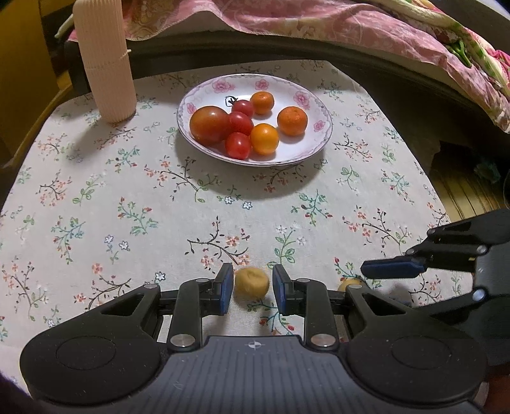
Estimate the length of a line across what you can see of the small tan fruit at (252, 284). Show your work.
Physical size ≈ 2.6 cm
Endpoints: (252, 266), (252, 300)
Size in the image = 300 − 266 = 34 px
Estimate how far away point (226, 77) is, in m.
0.30
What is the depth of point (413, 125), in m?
0.50
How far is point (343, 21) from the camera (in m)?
0.28
